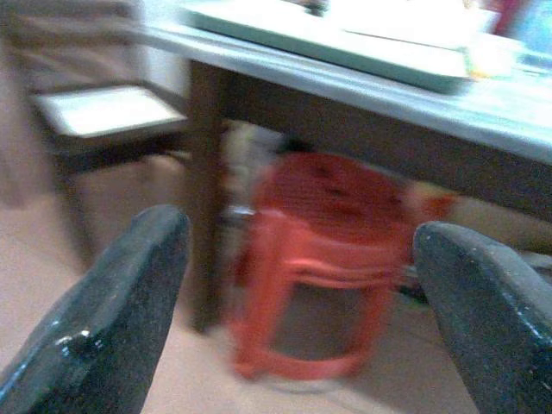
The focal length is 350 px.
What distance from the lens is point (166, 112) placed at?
902 mm

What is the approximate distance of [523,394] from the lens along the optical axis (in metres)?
0.061

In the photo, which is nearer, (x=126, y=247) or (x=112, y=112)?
(x=126, y=247)

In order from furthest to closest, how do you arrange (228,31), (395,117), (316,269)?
(316,269) > (228,31) > (395,117)

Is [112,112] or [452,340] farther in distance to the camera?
[112,112]

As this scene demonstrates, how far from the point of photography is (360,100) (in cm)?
36.6

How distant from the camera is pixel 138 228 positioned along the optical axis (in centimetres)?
8.1

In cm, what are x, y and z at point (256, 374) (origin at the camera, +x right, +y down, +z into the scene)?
(-5.4, 41.1, 84.3)

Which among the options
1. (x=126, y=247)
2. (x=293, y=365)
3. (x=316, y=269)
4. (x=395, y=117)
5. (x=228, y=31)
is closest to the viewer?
(x=126, y=247)

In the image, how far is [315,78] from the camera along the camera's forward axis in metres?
0.374

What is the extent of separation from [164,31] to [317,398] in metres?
0.819

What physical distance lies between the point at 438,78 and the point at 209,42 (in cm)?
27.0

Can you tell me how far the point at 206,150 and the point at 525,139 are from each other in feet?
1.317

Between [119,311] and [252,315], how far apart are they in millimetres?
686

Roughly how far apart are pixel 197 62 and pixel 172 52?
33 millimetres

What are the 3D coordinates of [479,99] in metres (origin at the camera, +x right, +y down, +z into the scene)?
(0.234, -0.123, 0.405)

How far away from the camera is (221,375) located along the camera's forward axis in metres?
0.826

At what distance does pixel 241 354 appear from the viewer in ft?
2.578

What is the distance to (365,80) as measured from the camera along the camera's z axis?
0.392 metres

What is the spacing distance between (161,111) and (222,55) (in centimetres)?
55.7

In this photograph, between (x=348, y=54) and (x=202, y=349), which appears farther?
(x=202, y=349)

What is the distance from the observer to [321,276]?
595mm

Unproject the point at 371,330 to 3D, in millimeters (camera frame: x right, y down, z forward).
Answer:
(203, 276, 765)
